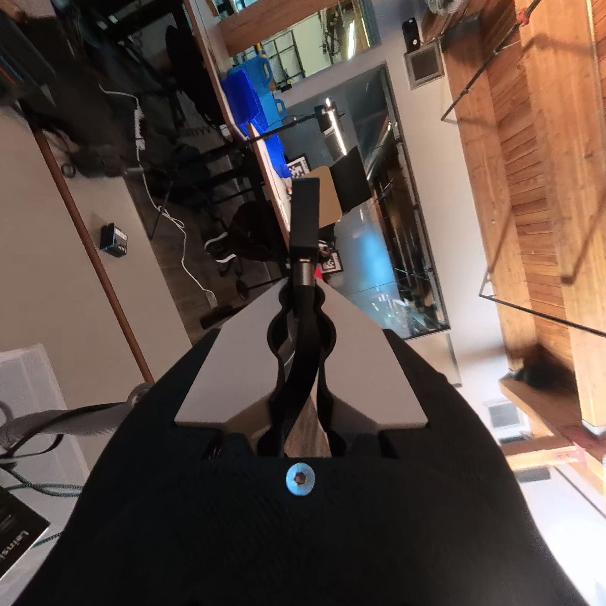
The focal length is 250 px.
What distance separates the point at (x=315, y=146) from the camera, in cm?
The point at (x=315, y=146) sits about 357.3cm away.
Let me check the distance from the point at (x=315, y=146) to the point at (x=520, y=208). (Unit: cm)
Just about 276.2cm.
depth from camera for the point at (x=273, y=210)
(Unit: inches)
It's 69.1in away.
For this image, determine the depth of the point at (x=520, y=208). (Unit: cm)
I'd say 314.2cm.
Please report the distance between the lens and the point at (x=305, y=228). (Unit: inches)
3.7in.
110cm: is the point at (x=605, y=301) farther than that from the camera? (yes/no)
Yes.
